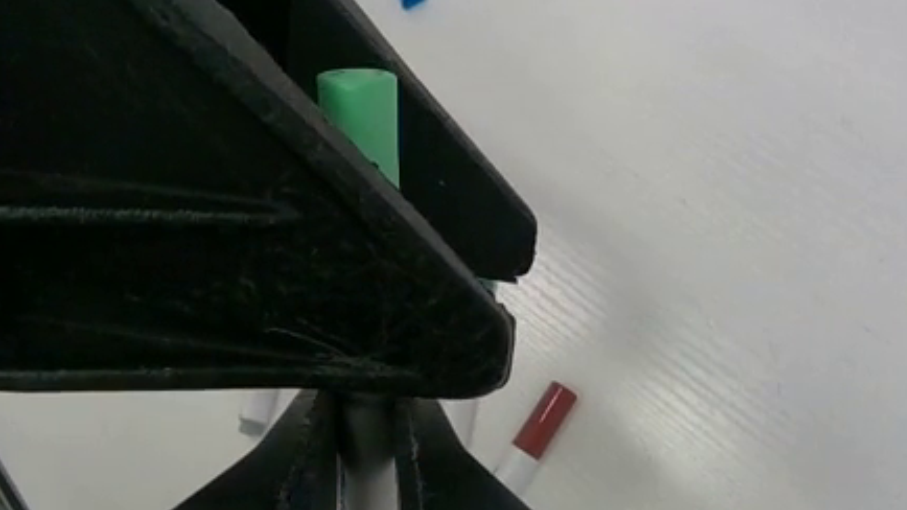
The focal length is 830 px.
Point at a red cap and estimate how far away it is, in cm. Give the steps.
Pixel: (554, 406)
Opposite edges: (525, 452), (566, 389)
Apparent span = √((566 − 525)² + (452 − 389)²) = 75 px
Real span ≈ 2.9 cm
Distance = focal length × real span / apparent span = 830 × 2.9 / 75 = 32.1 cm
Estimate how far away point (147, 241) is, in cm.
11.2
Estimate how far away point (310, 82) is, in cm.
15.1
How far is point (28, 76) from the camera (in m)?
0.106
